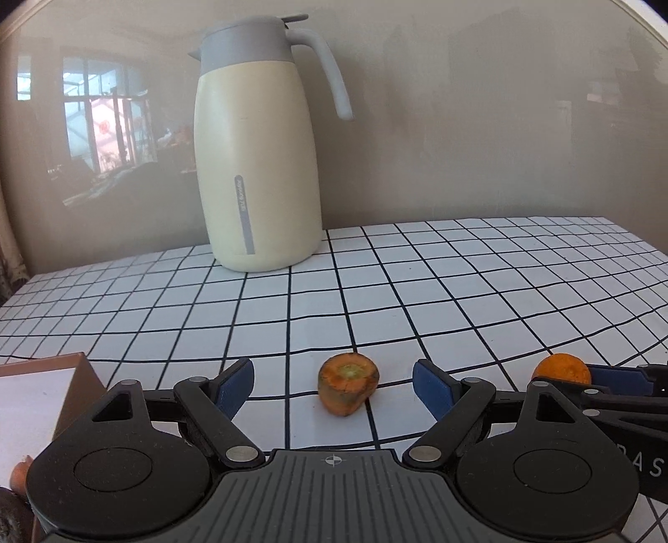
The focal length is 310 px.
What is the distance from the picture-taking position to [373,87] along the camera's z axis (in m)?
0.36

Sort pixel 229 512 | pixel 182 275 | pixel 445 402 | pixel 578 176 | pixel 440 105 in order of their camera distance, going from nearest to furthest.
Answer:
pixel 229 512, pixel 445 402, pixel 182 275, pixel 440 105, pixel 578 176

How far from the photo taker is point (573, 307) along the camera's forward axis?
229 millimetres

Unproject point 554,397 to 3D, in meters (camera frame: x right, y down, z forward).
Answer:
(0.067, 0.033, 0.074)

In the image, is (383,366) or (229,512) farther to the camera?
(383,366)

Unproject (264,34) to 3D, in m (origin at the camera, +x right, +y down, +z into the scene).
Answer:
(-0.066, -0.244, 0.219)

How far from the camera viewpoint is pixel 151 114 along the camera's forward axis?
34.1 centimetres

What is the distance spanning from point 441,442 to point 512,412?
0.03 metres

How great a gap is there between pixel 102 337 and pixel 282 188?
230 millimetres

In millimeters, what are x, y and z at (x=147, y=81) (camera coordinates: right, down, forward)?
(-268, -298, 314)

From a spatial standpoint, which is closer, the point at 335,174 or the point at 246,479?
the point at 246,479

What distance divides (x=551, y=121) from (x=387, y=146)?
1.033 feet

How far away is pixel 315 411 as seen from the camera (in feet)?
0.56

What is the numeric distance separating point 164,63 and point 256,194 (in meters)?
0.28

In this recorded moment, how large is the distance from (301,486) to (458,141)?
1.558 feet

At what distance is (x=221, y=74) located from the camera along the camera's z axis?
0.23 m

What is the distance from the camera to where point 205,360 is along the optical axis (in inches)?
8.34

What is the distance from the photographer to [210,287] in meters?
0.30

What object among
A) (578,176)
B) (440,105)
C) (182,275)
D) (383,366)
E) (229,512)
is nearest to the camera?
(229,512)

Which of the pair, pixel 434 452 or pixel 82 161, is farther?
pixel 82 161

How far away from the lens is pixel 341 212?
1.447 feet

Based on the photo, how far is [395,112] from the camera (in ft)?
1.24
